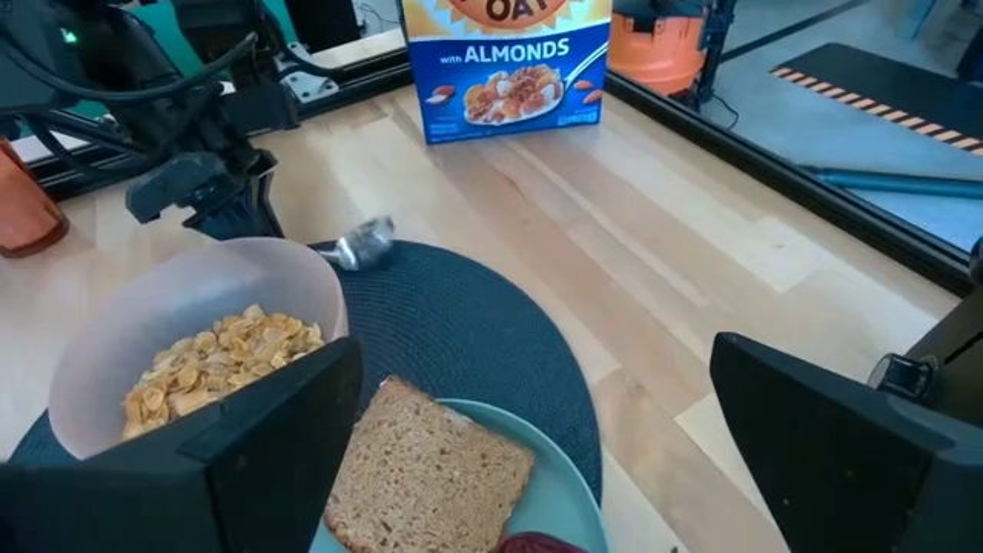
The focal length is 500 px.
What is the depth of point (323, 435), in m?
0.085
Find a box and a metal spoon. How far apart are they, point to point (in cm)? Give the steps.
Box: at (507, 54), depth ≈ 48.5 cm
Metal spoon: at (363, 245), depth ≈ 42.8 cm
Offset in the image plane ≈ 22.6 cm
Depth offset = 48.5 - 42.8 = 5.7 cm
Total distance = sqrt(offset in the image plane^2 + depth offset^2) = sqrt(22.6^2 + 5.7^2) = 23.3 cm
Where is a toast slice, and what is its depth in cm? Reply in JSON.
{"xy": [432, 481], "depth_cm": 27.5}
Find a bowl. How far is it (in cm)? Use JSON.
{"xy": [237, 274], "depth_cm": 38.0}
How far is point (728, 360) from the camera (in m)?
0.104
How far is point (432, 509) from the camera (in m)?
0.267
